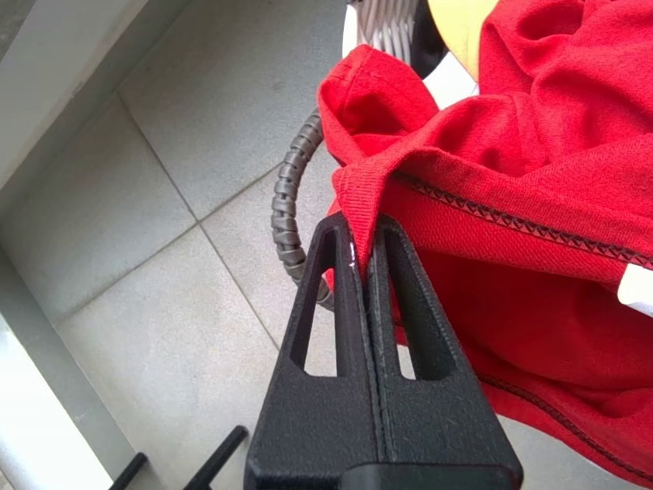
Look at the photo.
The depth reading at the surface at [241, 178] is 0.736m.
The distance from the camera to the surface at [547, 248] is 0.122m.
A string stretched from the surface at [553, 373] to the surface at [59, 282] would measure 1.111m.
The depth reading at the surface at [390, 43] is 0.258m.
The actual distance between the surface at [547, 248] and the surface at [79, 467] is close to 1.224m.
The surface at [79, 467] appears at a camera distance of 1.076m.
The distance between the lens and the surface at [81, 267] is 1.002m.
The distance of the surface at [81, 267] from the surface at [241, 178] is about 0.480m.
